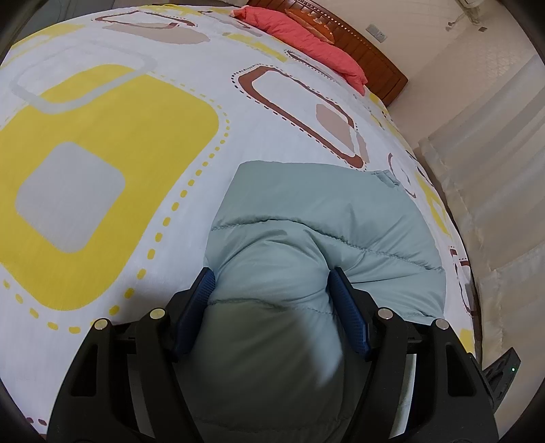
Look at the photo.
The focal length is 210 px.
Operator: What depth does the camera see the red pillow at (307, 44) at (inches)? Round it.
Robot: Its depth is about 32 in.
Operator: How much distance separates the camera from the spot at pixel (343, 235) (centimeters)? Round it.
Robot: The camera is 14 cm from the spot at pixel (343, 235).
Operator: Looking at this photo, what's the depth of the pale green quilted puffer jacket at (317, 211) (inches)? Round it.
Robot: Depth: 5 in.
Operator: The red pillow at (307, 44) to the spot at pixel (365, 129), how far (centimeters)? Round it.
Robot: About 78 cm apart.
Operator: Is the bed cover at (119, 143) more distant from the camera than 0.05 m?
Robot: Yes.
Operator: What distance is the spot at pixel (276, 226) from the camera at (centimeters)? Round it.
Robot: 12 cm, roughly.
